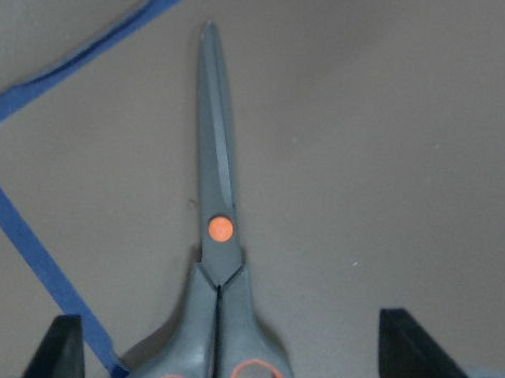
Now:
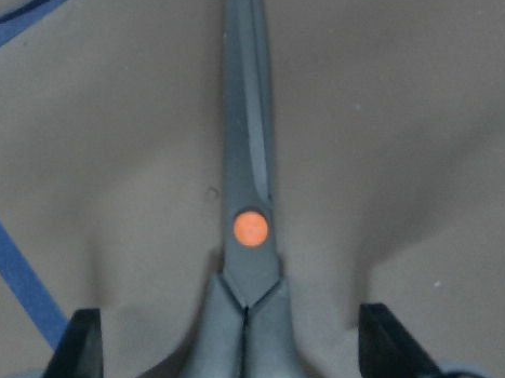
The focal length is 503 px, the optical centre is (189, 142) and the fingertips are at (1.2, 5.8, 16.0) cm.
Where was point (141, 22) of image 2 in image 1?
[136, 82]
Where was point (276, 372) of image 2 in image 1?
[241, 331]
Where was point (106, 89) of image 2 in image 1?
[110, 131]
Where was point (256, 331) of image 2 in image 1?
[226, 302]
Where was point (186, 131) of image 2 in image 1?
[171, 159]
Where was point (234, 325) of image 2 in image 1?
[210, 298]
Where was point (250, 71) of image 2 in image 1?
[217, 117]
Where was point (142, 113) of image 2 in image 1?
[137, 148]
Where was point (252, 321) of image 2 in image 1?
[223, 295]
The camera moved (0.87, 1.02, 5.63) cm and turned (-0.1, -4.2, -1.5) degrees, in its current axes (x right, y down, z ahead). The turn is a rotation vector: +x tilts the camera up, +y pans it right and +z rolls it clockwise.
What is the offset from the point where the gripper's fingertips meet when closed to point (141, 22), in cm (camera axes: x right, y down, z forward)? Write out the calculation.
In image 1: (136, 82)
Lens distortion: small
With the camera's turn undone = (136, 82) rotated by (0.1, 4.2, 1.5) degrees = (175, 81)
Shift in y = 81 - 22 = 59 px
Pixels from centre = 81 - 142 = -61 px
Depth = (focal length × move down - pixels from centre × move ahead) / shift = (503 × 1.02 - (-61) × 5.63) / 59 = (513.06 - (-343.43)) / 59 = 856.49 / 59 = 14.5 cm
Right of the camera = (x - centre x) × depth / focal length = (141 - 189) × 14.5 / 503 = -1.4 cm
Down from the camera = (y - centre y) × depth / focal length = (22 - 142) × 14.5 / 503 = -3.5 cm
From the fingertips = (right, down, depth) - fingertips = (-1.4, -3.5, 14.5) - (1.2, 5.8, 16.0) = (-2.6, -9.3, -1.5) cm
Between the fingers? no
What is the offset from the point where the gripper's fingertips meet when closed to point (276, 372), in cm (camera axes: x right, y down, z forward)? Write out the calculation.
In image 1: (241, 331)
Lens distortion: small
With the camera's turn undone = (241, 331) rotated by (0.1, 4.2, 1.5) degrees = (274, 334)
Shift in y = 334 - 372 = -38 px
Pixels from centre = 334 - 142 = 192 px
Depth = (focal length × move down - pixels from centre × move ahead) / shift = (503 × 1.02 - 192 × 5.63) / (-38) = (513.06 - 1080.96) / (-38) = -567.9 / (-38) = 14.9 cm
Right of the camera = (x - centre x) × depth / focal length = (276 - 189) × 14.9 / 503 = 2.6 cm
Down from the camera = (y - centre y) × depth / focal length = (372 - 142) × 14.9 / 503 = 6.8 cm
From the fingertips = (right, down, depth) - fingertips = (2.6, 6.8, 14.9) - (1.2, 5.8, 16.0) = (1.4, 1.0, -1.1) cm
Between the fingers? yes
